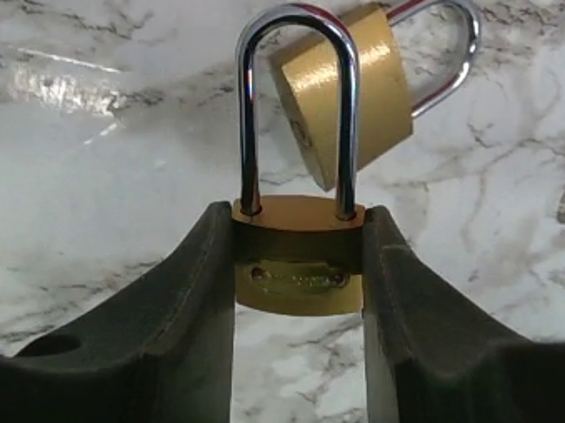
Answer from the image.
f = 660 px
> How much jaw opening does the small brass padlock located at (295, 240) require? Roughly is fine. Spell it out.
Twenty-five millimetres
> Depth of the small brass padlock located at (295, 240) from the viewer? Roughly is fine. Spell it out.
One hundred thirty-seven millimetres
